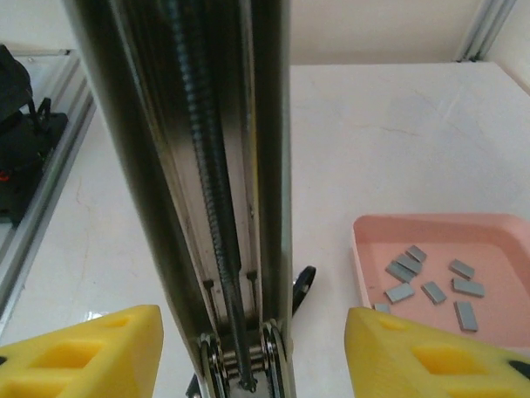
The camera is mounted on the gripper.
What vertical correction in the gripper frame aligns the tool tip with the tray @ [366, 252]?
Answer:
Down 13.9cm
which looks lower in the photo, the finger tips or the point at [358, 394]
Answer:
The point at [358, 394]
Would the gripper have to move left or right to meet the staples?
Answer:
Right
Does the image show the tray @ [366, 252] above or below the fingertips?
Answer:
Above
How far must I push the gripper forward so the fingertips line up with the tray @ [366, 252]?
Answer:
22.8cm
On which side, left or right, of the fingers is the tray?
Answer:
Right
